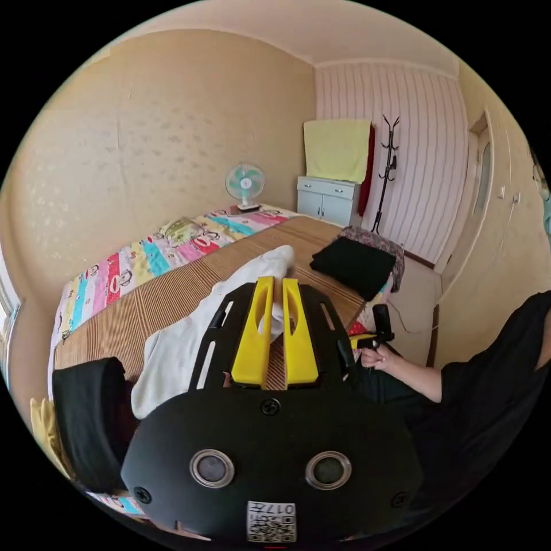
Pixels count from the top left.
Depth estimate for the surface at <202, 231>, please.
132.7 cm or so.

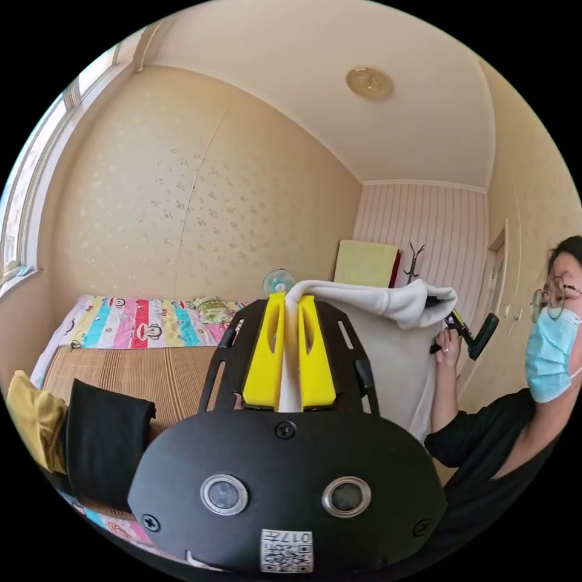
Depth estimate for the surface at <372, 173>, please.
278.5 cm or so.

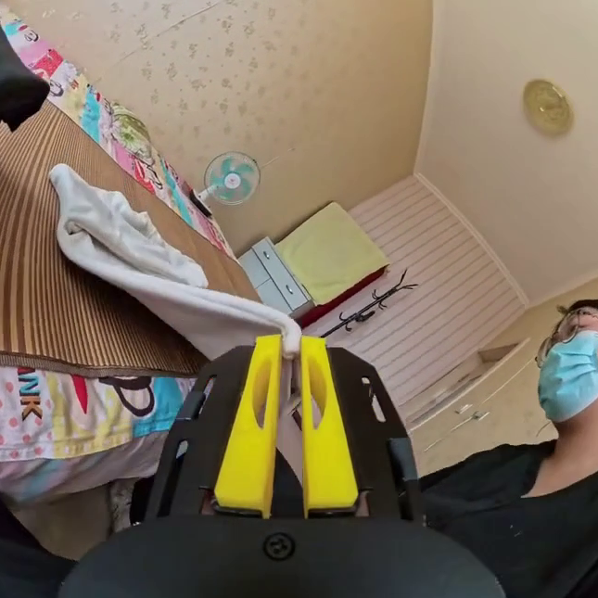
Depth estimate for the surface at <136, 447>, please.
33.7 cm or so.

